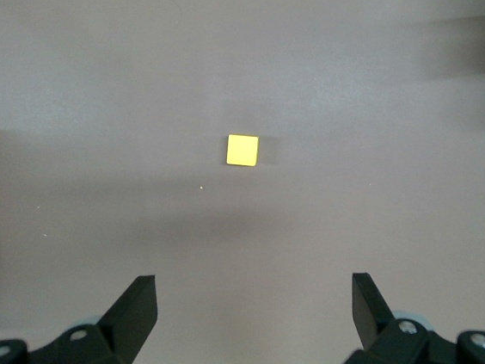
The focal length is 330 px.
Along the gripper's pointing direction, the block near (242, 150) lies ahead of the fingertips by 388 mm.
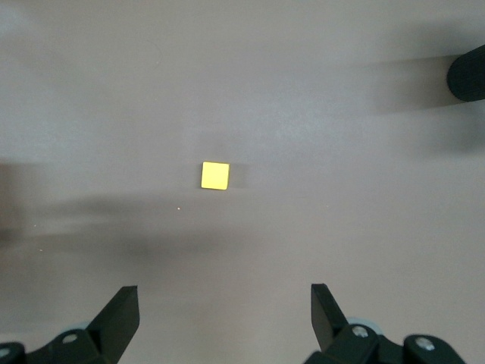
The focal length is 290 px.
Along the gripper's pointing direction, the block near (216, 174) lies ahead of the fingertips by 388 mm.
